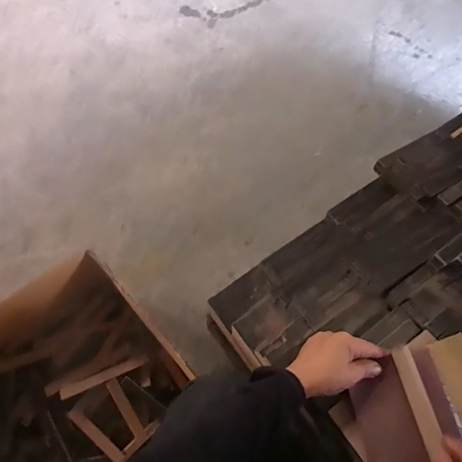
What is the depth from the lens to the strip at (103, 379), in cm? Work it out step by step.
Opposite edges: (59, 395), (146, 358)
Actual size across the line of sight ≈ 19.6 cm
Size in the image = √((146 - 59)² + (395 - 358)²) = 95 px
Focal length ≈ 380 px
Depth = focal length · actual size / size in the image = 380 · 19.6 / 95 = 78.4 cm
